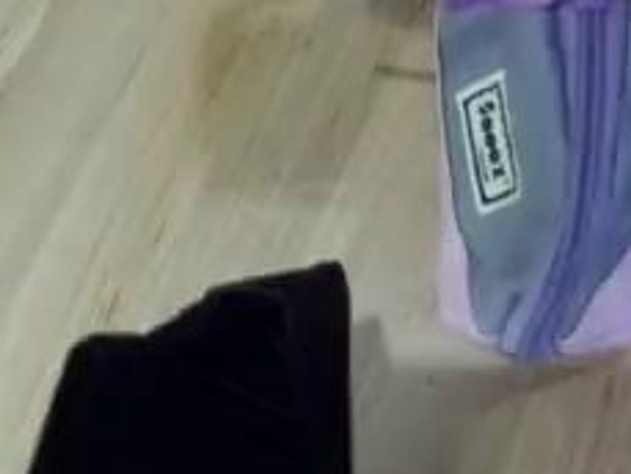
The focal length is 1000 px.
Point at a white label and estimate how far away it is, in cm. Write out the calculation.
Pixel: (483, 108)
Edges: (478, 81), (502, 206)
Apparent size = √((502 − 478)² + (206 − 81)²) = 127 px
True size ≈ 3.7 cm
Depth = focal length × true size / apparent size = 1000 × 3.7 / 127 = 29.1 cm
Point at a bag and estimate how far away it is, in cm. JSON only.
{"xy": [577, 39], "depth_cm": 26.6}
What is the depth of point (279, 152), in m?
0.367
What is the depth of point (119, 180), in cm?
37.3
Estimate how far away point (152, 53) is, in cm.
38.4
